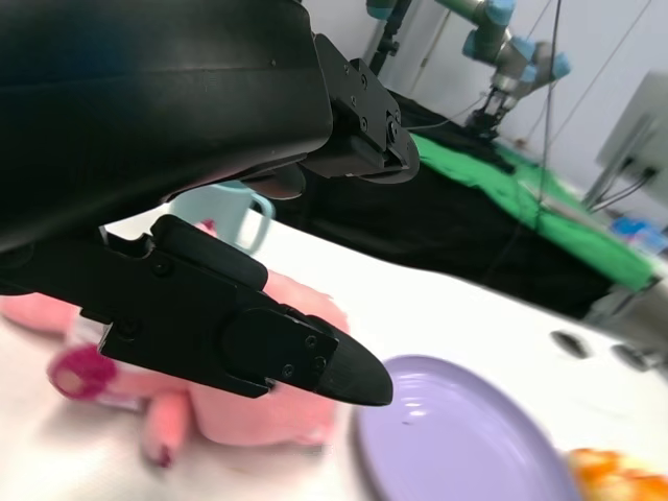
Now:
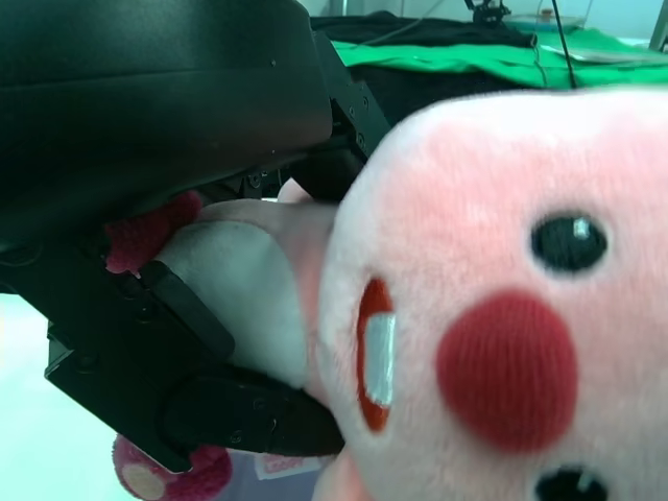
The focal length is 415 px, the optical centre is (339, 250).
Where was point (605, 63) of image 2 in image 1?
[560, 215]
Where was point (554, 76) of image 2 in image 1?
[527, 215]
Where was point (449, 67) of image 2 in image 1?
[463, 180]
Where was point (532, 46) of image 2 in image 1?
[514, 178]
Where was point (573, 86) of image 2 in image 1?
[536, 227]
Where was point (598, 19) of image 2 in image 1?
[552, 160]
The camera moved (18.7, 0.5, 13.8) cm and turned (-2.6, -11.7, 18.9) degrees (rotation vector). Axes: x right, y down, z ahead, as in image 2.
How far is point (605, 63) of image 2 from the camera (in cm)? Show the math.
Match in image 1: (560, 215)
Lens distortion: small
Without the rotation = (560, 215) rotated by (2.6, 11.7, -18.9) degrees = (653, 94)
Shift in x = 653 - 605 = 48 px
Pixels from centre = 653 - 339 = 314 px
Depth = (focal length * move right - pixels from centre * move ahead) / shift = (415 * 18.7 - 314 * 13.8) / 48 = (7760.5 - 4333.2) / 48 = 3427.3 / 48 = 71.4 cm
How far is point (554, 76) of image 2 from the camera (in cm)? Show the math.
Match in image 1: (527, 215)
Lens distortion: small
Without the rotation = (527, 215) rotated by (2.6, 11.7, -18.9) degrees = (613, 109)
Shift in x = 613 - 554 = 59 px
Pixels from centre = 613 - 339 = 274 px
Depth = (focal length * move right - pixels from centre * move ahead) / shift = (415 * 18.7 - 274 * 13.8) / 59 = (7760.5 - 3781.2) / 59 = 3979.3 / 59 = 67.4 cm
